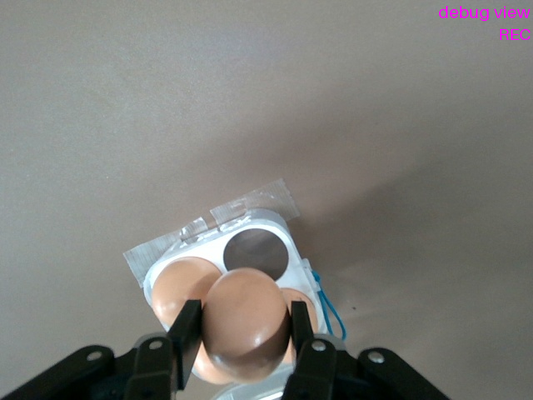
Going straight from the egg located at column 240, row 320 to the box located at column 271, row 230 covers 2.7 in.
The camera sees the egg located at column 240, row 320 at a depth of 5.5 in.
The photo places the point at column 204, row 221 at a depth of 9.2 in.
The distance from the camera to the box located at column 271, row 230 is 7.8 in.
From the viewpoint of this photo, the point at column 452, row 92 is 8.4 in away.
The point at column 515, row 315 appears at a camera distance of 10.0 in.
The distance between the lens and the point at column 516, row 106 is 8.5 in.
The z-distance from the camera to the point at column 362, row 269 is 9.6 in.
